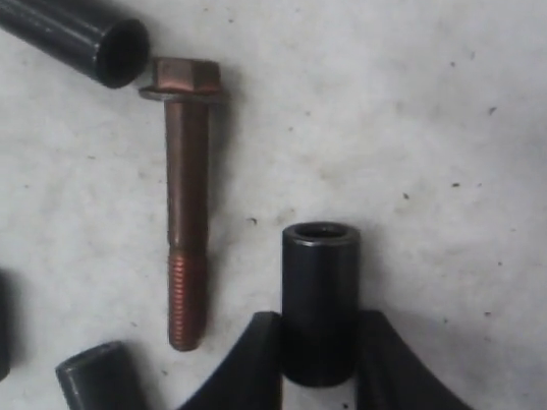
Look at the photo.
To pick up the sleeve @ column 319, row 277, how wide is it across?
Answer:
1.7 cm
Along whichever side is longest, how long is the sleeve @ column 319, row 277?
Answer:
3.6 cm
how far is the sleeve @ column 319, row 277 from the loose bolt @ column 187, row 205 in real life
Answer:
3.8 cm
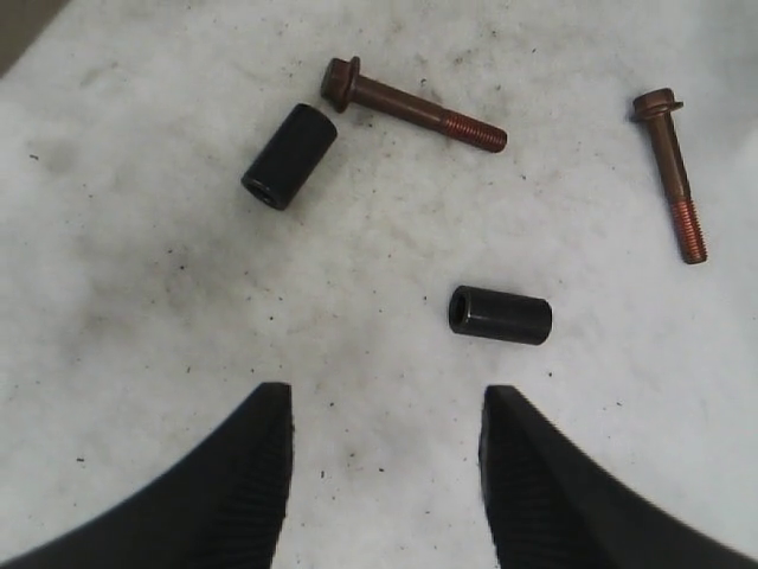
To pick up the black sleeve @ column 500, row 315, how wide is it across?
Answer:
1.7 cm
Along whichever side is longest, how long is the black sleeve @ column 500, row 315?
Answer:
3.7 cm
